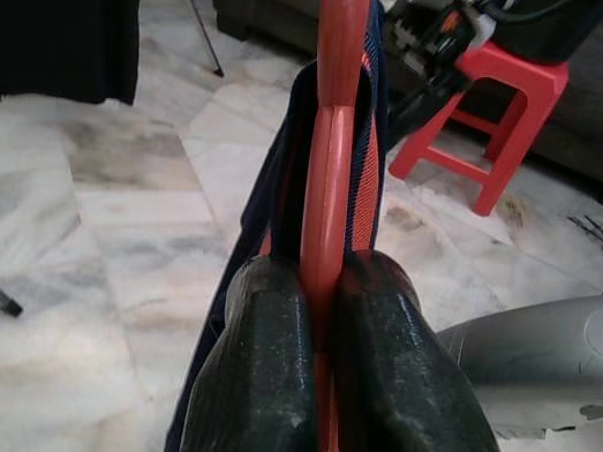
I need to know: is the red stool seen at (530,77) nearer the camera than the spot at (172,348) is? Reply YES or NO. NO
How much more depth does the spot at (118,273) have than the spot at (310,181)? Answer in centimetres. approximately 90.6 cm
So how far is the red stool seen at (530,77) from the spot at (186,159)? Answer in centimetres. approximately 90.0 cm
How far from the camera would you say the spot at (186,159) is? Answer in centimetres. approximately 129.8 cm
